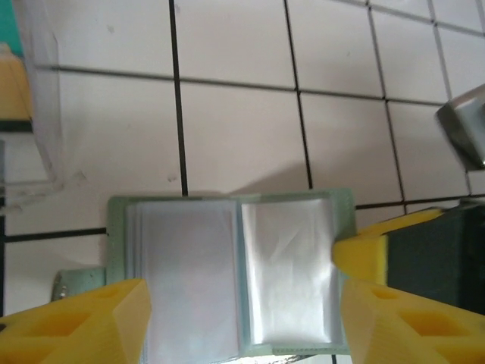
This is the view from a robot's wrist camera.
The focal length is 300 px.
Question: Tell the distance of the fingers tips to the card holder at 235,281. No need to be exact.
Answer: about 0.10 m

